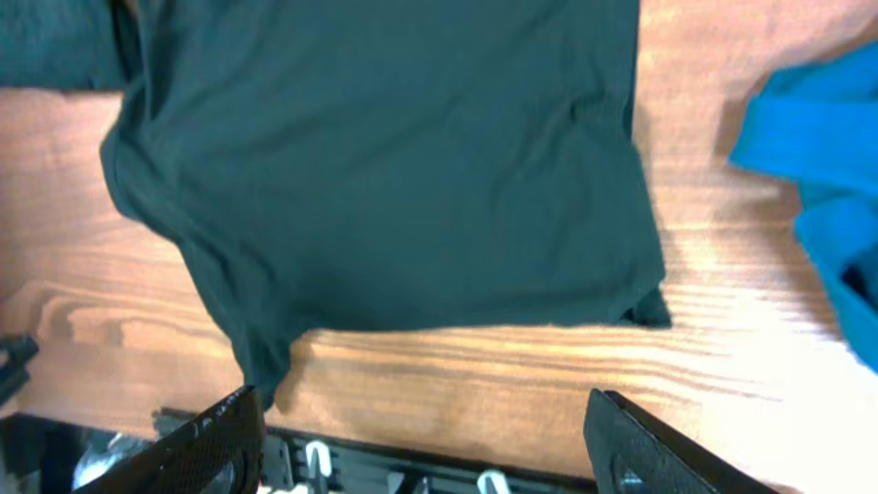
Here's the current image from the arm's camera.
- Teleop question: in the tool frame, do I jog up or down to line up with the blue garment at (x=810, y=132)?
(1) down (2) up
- 2
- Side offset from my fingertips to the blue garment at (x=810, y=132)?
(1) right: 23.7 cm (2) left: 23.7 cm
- 1
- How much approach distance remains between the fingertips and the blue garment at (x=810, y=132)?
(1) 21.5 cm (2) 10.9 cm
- 1
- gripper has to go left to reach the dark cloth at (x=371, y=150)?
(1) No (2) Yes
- 2
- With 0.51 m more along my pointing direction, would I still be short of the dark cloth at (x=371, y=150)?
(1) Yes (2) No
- 2
